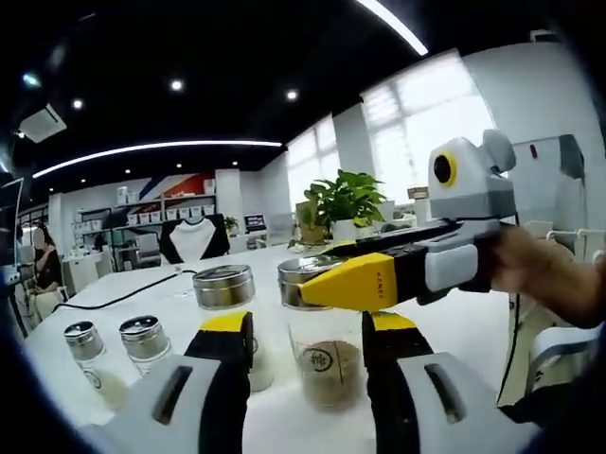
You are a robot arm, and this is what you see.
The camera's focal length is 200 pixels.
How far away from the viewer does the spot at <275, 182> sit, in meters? That's 5.113 m.
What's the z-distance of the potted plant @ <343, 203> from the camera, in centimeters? 86.6 cm.
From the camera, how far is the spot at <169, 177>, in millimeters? The spot at <169, 177> sits about 4272 mm away.
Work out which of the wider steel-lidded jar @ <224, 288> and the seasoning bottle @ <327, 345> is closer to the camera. Should be the seasoning bottle.
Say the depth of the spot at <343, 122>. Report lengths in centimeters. Depth: 291.9 cm.
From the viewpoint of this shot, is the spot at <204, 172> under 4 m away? nope
